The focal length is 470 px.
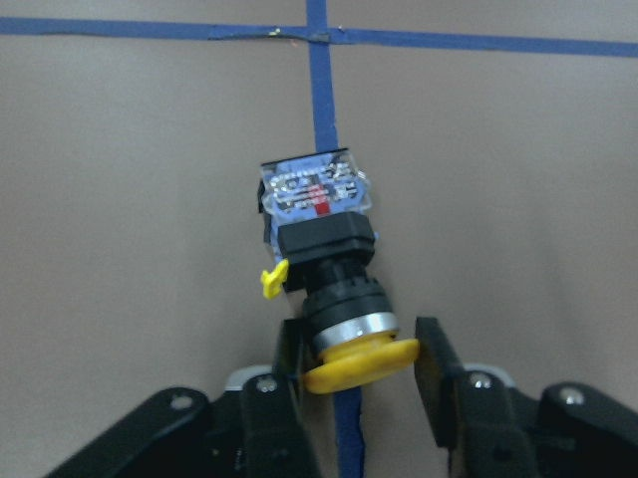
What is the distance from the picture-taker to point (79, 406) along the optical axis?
14.8cm

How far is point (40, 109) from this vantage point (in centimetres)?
18.9

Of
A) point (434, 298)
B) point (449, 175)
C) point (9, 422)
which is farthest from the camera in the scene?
point (449, 175)

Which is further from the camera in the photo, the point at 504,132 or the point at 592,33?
the point at 592,33

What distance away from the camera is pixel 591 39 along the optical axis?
24.9cm

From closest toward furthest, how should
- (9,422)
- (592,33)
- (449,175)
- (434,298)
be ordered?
(9,422), (434,298), (449,175), (592,33)

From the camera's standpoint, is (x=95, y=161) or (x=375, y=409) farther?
(x=95, y=161)

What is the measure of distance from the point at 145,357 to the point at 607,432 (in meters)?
0.13

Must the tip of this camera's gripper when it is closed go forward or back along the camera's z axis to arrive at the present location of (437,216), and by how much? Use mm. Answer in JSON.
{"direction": "forward", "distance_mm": 33}

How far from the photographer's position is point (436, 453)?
0.510ft

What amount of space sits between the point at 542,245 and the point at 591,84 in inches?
4.00

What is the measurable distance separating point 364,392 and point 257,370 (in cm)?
5.4

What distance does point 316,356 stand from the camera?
0.14 metres

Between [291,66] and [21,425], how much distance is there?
0.17 m

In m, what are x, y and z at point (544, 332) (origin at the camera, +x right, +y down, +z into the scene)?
(0.083, 0.036, 0.178)

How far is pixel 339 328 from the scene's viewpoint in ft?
0.45

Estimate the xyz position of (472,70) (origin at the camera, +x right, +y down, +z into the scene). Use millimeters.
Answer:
(71, -82, 229)

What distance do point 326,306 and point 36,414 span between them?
0.319 feet

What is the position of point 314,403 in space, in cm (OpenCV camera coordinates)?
(-0.4, 5.6, 15.7)

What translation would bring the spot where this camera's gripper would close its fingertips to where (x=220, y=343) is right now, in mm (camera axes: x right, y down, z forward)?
(-48, -2, 2)

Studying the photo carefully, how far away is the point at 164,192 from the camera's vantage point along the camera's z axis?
0.595 feet

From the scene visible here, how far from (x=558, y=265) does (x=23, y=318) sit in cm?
20.1

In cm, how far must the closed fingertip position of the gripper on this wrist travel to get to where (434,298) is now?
3.8

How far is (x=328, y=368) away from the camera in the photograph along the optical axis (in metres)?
0.13

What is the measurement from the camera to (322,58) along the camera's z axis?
0.22 meters

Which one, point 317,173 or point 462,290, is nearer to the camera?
point 317,173

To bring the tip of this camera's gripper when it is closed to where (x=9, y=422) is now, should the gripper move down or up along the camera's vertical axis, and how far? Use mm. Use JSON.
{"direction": "down", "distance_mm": 19}
